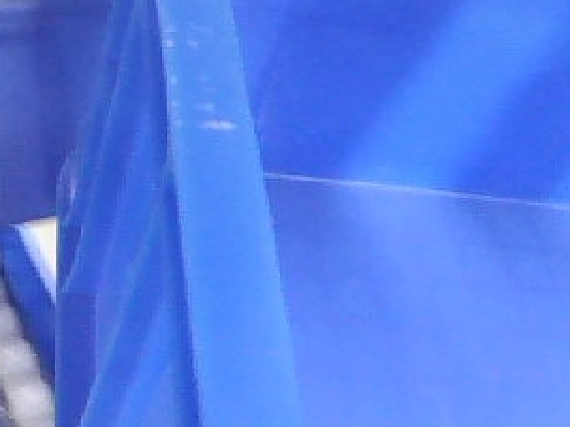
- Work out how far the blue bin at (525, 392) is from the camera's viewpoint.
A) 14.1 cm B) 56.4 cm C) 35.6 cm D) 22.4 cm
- C
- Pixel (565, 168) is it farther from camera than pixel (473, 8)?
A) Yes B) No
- A
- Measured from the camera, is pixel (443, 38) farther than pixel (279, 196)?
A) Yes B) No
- B
